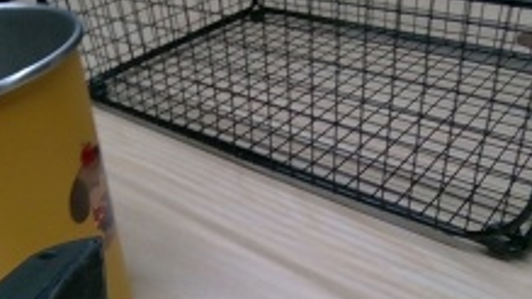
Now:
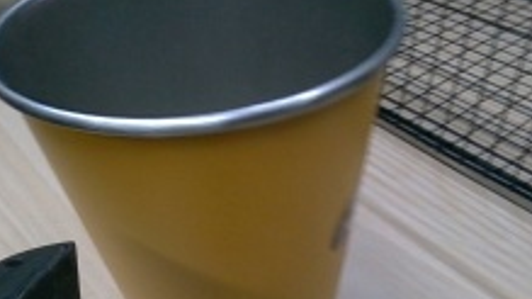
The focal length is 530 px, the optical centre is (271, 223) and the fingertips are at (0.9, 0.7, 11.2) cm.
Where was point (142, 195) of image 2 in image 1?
out of view
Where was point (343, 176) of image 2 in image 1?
[67, 149]
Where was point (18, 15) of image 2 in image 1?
out of view
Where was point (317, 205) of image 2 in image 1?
[42, 176]
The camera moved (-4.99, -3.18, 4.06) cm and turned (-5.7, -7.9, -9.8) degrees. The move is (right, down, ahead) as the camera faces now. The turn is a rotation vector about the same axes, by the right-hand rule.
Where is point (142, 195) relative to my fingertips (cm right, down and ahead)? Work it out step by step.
In image 1: out of view, so can't triangulate
Depth ~ 9.3 cm
Right of the camera = (x - centre x) * depth / focal length = (142 - 271) * 9.3 / 530 = -2.3 cm
Down from the camera = (y - centre y) * depth / focal length = (195 - 223) * 9.3 / 530 = -0.5 cm
From the fingertips = (right, down, depth) - fingertips = (-2.3, -0.5, 9.3) - (0.9, 0.7, 11.2) = (-3.2, -1.2, -1.9) cm
Between the fingers? maybe
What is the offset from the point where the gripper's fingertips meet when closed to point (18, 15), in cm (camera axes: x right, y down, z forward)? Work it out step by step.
In image 1: out of view, so can't triangulate
Depth ~ 11.3 cm
Right of the camera = (x - centre x) * depth / focal length = (18 - 271) * 11.3 / 530 = -5.4 cm
Down from the camera = (y - centre y) * depth / focal length = (15 - 223) * 11.3 / 530 = -4.4 cm
From the fingertips = (right, down, depth) - fingertips = (-5.4, -4.4, 11.3) - (0.9, 0.7, 11.2) = (-6.3, -5.1, 0.1) cm
Between the fingers? no
